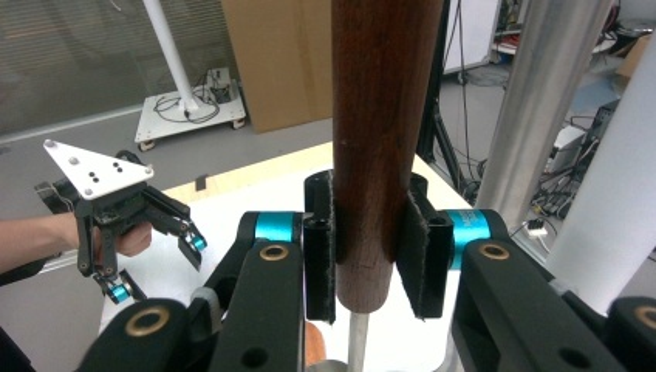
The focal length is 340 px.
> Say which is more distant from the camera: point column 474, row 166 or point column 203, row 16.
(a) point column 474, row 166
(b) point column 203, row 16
b
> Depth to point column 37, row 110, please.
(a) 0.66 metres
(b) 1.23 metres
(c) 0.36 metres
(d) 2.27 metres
d
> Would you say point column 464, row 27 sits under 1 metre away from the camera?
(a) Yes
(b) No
b
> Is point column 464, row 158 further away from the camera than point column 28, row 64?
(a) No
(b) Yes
a
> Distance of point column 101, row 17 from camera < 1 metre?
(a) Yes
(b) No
b
